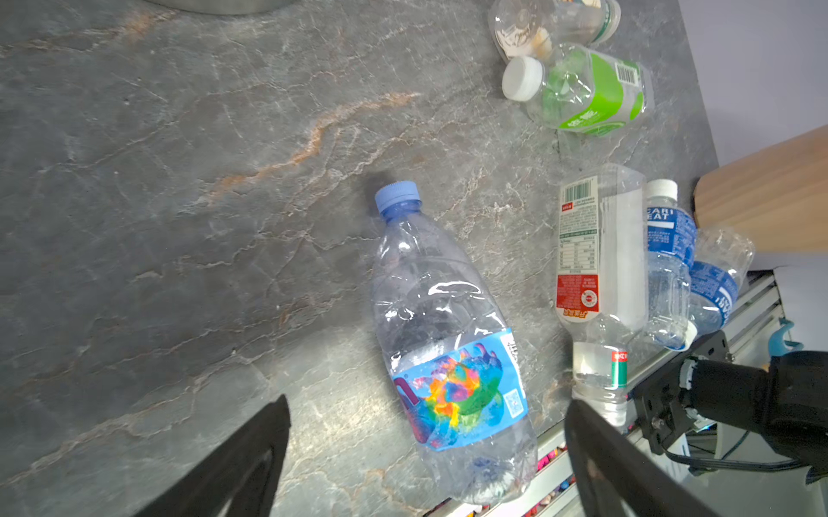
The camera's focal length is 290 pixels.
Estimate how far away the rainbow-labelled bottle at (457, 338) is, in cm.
19.0
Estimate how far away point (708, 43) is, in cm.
46.2
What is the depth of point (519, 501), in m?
0.249
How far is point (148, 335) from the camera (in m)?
0.163
